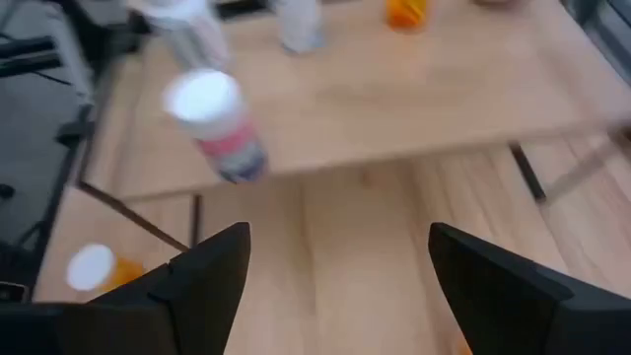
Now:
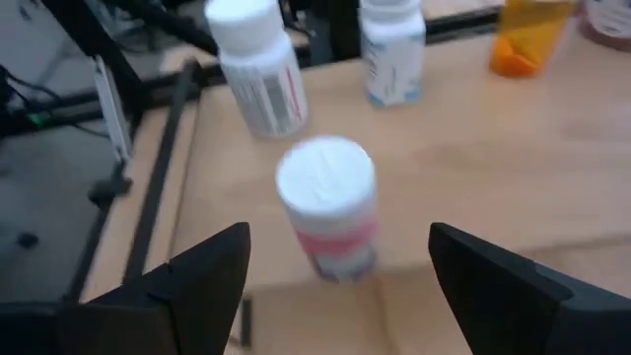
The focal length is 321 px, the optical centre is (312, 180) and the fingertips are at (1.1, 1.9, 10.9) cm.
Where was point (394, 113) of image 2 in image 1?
[304, 60]
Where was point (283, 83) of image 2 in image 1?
[201, 33]
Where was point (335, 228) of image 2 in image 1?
[214, 130]
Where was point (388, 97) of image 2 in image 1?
[295, 45]
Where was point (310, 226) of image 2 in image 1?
[196, 130]
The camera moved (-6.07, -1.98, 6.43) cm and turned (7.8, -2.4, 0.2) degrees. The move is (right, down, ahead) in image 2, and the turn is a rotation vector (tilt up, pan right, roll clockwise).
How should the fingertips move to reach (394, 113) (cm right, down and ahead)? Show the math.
Same point in image 1: (304, 60)
Lens distortion: small
Corrected for the turn = (304, 60) rotated by (-7.8, 2.4, -0.2) degrees = (317, 108)
Shift in x = 317 - 394 = -77 px
Pixels from centre = 317 - 312 = 5 px
Depth = (focal length * move right - pixels from centre * move ahead) / shift = (321 * (-6.07) - 5 * 6.43) / (-77) = (-1948.47 - 32.15) / (-77) = -1980.62 / (-77) = 25.7 cm
Right of the camera = (x - centre x) * depth / focal length = (394 - 312) * 25.7 / 321 = 6.6 cm
Down from the camera = (y - centre y) * depth / focal length = (113 - 180) * 25.7 / 321 = -5.4 cm
From the fingertips = (right, down, depth) - fingertips = (6.6, -5.4, 25.7) - (1.1, 1.9, 10.9) = (5.5, -7.3, 14.8) cm
Between the fingers? no
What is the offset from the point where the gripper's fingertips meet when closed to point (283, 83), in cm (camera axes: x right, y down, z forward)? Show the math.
Same point in image 1: (201, 33)
Lens distortion: small
Corrected for the turn = (201, 33) rotated by (-7.8, 2.4, -0.2) degrees = (221, 85)
Shift in x = 221 - 283 = -62 px
Pixels from centre = 221 - 312 = -91 px
Depth = (focal length * move right - pixels from centre * move ahead) / shift = (321 * (-6.07) - (-91) * 6.43) / (-62) = (-1948.47 - (-585.13)) / (-62) = -1363.34 / (-62) = 22.0 cm
Right of the camera = (x - centre x) * depth / focal length = (283 - 312) * 22.0 / 321 = -2.0 cm
Down from the camera = (y - centre y) * depth / focal length = (83 - 180) * 22.0 / 321 = -6.6 cm
From the fingertips = (right, down, depth) - fingertips = (-2.0, -6.6, 22.0) - (1.1, 1.9, 10.9) = (-3.1, -8.5, 11.1) cm
Between the fingers? no
